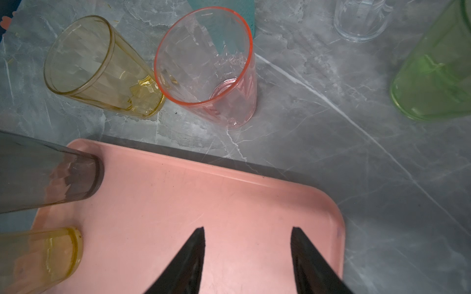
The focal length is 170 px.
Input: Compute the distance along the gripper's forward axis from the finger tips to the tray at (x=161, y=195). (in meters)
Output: Something like 0.096 meters.
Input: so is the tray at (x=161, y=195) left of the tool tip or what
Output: Yes
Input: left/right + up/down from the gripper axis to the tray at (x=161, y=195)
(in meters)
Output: The gripper should go 0.104 meters to the left and 0.062 meters down.
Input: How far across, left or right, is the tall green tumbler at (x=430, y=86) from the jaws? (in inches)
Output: Estimate: 5.7 inches to the right.
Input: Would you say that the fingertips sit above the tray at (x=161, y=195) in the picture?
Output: No.
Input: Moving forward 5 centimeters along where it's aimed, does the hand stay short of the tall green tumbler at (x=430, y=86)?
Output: Yes
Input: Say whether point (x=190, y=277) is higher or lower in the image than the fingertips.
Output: Point (x=190, y=277) is lower in the image.
